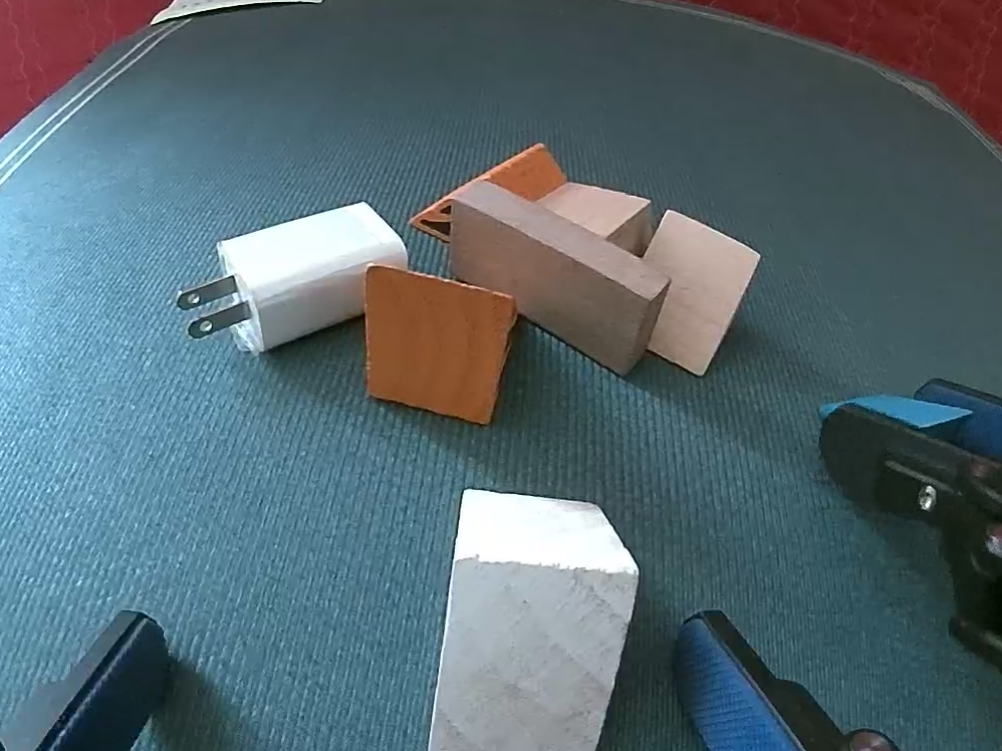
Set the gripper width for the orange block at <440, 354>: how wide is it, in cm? Looks like 3.1 centimetres.
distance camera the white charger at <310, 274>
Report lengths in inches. 5.7 inches from the camera.
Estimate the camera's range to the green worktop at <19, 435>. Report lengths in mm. 145 millimetres, roughly.
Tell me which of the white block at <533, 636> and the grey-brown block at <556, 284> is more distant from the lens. The grey-brown block is the farther one.
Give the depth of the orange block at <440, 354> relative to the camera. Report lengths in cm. 13.3 centimetres from the camera.
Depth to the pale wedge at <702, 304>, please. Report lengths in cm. It's 15.2 centimetres away.
